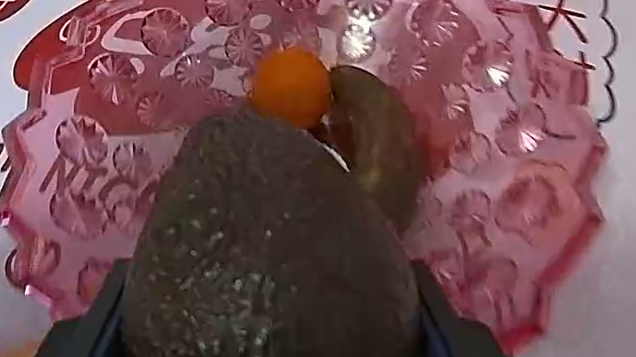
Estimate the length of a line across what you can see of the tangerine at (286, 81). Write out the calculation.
Real size: about 4.4 cm
Endpoints: (255, 69), (332, 100)
Size in pixels = sqrt((332 - 255)^2 + (100 - 69)^2) = 83 px
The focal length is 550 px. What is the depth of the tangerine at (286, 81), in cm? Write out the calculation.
Depth = focal length * real size / size in pixels = 550 * 4.4 / 83 = 29.2 cm
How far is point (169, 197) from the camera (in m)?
0.103
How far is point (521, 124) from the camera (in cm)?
24.7
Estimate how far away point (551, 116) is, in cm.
23.3
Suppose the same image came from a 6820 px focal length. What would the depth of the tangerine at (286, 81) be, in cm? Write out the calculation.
Depth = focal length * real size / size in pixels = 6820 * 4.4 / 83 = 361.5 cm
